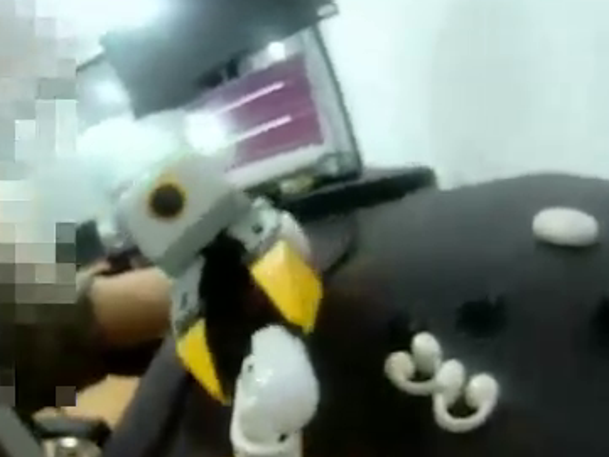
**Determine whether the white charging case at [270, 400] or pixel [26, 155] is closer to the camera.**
the white charging case at [270, 400]

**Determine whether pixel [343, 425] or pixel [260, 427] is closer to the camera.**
pixel [260, 427]

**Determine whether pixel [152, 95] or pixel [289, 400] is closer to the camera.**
pixel [289, 400]

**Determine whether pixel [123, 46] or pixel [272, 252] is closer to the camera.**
pixel [272, 252]

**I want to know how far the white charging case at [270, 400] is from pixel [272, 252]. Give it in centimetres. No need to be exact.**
approximately 8cm

